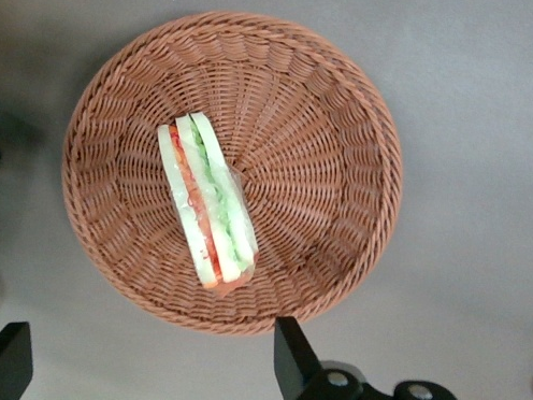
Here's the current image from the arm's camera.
How wide is the sandwich @ x=206, y=195, for grasping purposes?
Answer:
It measures about 0.052 metres.
Before the grasp: does the basket @ x=304, y=127 fit within a 0.12 metres grip aperture? (Y/N)
Answer:
N
which of the sandwich @ x=206, y=195 and the basket @ x=304, y=127 does the camera see from farther away
Answer:
The basket, it's more distant.
